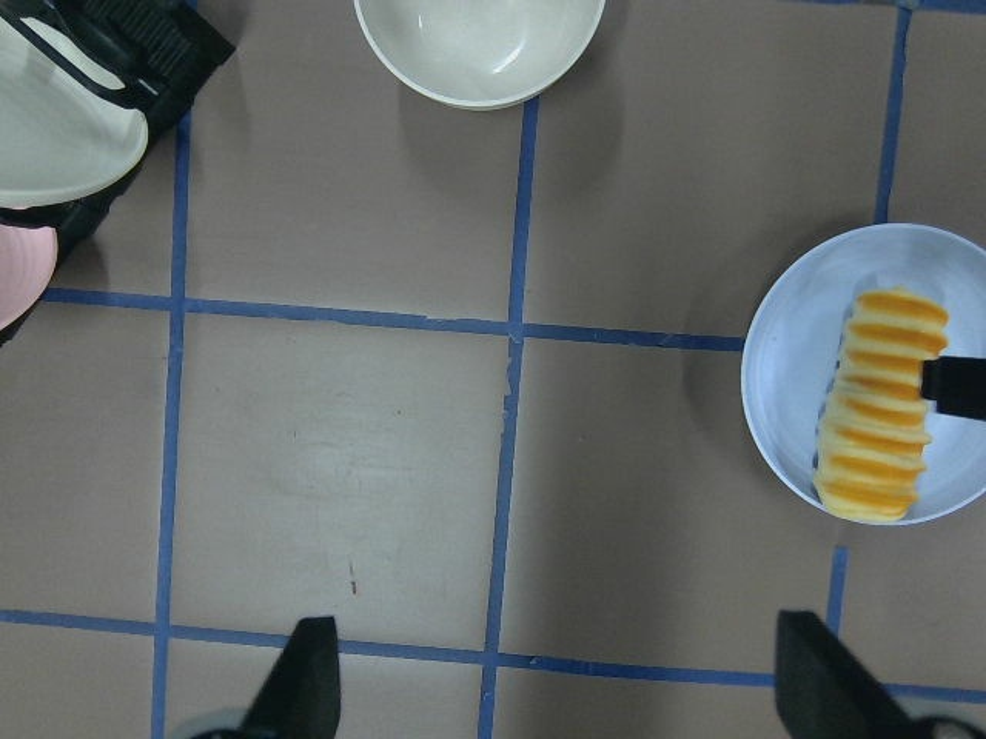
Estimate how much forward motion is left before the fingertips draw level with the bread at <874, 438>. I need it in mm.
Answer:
292 mm
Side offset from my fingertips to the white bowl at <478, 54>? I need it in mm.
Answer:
28 mm left
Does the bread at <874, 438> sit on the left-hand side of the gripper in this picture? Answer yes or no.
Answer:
No
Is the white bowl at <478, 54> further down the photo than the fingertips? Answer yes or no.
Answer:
No
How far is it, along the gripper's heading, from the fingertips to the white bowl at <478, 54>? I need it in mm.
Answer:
342 mm
